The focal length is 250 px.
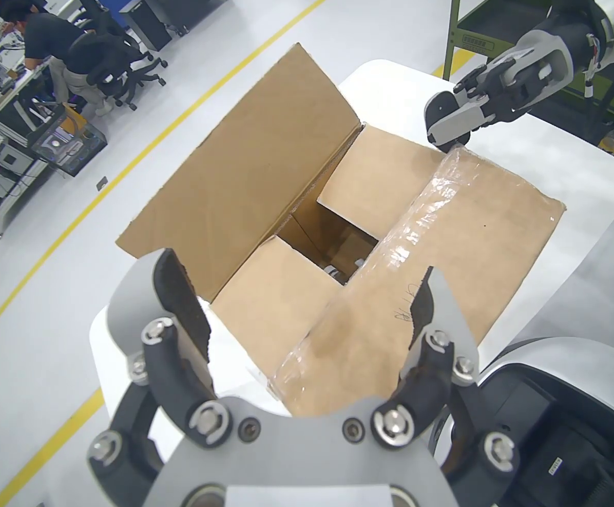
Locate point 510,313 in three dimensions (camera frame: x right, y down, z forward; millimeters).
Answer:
(285, 84, 333)

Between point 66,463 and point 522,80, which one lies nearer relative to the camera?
point 522,80

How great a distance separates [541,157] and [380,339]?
44.6cm

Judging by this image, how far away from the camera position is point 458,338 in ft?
0.284

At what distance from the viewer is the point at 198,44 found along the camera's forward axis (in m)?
2.401

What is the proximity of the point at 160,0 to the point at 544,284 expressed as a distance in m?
3.780

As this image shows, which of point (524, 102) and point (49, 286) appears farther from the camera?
point (49, 286)

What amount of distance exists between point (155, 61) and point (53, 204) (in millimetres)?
1714

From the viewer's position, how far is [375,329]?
0.728 ft

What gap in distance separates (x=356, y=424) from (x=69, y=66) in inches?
130.05

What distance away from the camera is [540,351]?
54.1 centimetres

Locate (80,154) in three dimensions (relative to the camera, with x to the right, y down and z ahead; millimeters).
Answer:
(-2087, -912, 2120)

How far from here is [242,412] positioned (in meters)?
0.061

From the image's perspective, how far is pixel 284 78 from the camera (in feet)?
0.903

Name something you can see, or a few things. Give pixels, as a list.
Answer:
- yellow bottle (613, 136)

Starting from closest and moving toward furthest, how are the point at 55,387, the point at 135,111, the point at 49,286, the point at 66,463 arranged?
the point at 66,463 < the point at 55,387 < the point at 49,286 < the point at 135,111

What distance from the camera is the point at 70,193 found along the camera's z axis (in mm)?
2076

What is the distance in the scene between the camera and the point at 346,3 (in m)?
1.876
